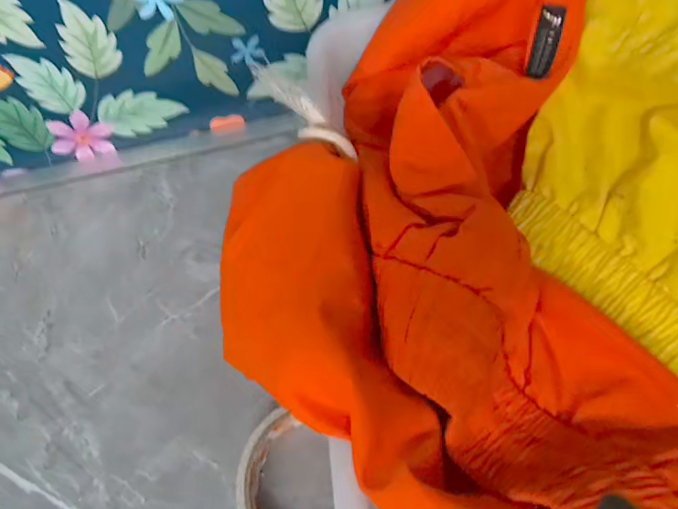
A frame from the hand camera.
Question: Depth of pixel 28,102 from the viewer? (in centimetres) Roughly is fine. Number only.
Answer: 49

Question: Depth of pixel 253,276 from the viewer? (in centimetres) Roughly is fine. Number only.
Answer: 32

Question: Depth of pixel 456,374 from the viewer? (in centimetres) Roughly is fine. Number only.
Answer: 27

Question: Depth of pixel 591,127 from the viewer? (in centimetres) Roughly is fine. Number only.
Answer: 34

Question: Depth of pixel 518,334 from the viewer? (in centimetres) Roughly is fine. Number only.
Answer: 30

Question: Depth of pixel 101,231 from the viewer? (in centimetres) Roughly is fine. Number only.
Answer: 49

